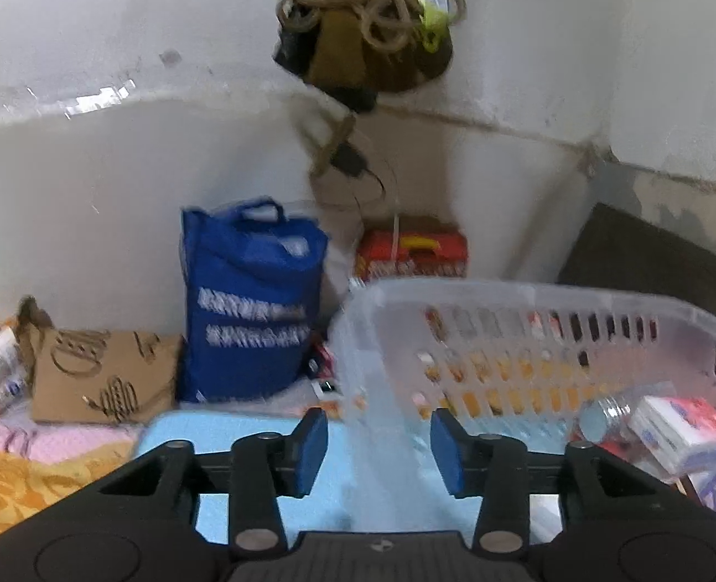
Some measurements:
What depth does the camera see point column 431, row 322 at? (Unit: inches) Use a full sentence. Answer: In this image, the depth of point column 431, row 322 is roughly 8.7 in.
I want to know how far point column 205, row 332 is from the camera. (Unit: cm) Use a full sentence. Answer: Measured from the camera, point column 205, row 332 is 68.9 cm away.
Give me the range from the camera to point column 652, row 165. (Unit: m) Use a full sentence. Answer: The depth of point column 652, row 165 is 0.932 m.
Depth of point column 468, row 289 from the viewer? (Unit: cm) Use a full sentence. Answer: Measured from the camera, point column 468, row 289 is 22.0 cm away.
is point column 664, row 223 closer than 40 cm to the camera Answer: no
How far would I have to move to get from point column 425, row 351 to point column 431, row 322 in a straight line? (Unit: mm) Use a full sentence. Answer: The segment joining point column 425, row 351 and point column 431, row 322 has a length of 17 mm.
